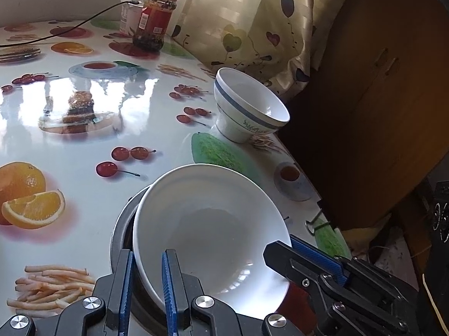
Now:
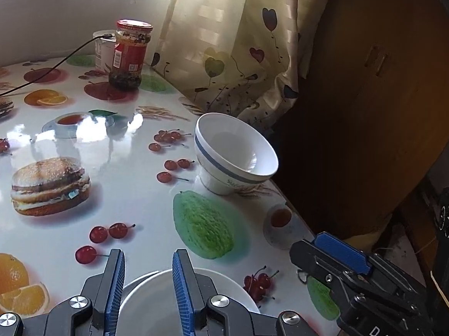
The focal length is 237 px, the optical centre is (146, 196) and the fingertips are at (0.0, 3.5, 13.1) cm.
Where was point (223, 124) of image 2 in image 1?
[242, 79]
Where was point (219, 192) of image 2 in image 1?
[233, 139]
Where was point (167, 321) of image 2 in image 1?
[193, 219]
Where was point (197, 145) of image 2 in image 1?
[218, 88]
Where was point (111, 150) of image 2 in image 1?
[133, 92]
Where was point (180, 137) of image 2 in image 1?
[198, 92]
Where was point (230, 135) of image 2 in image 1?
[248, 86]
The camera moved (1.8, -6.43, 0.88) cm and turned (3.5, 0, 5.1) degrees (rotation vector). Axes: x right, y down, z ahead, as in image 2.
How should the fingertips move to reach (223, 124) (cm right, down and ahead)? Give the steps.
Match in image 1: (242, 79)
Lens distortion: too large to triangulate
Depth by eye: about 29.1 cm
Right of the camera: about 10.2 cm
Down from the camera: about -9.5 cm
Offset = (right, down, depth) - fingertips = (10.2, -9.5, 29.1) - (0.0, 3.5, 13.1) = (10.2, -13.0, 16.0) cm
If I closed now, would that point be between the fingertips? no
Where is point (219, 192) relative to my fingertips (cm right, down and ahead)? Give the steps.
Match in image 1: (233, 139)
Lens distortion: too large to triangulate
Depth by eye: about 29.7 cm
Right of the camera: about 9.5 cm
Down from the camera: about -0.5 cm
Offset = (right, down, depth) - fingertips = (9.5, -0.5, 29.7) - (0.0, 3.5, 13.1) = (9.5, -4.0, 16.6) cm
If I closed now, would that point be between the fingertips? no
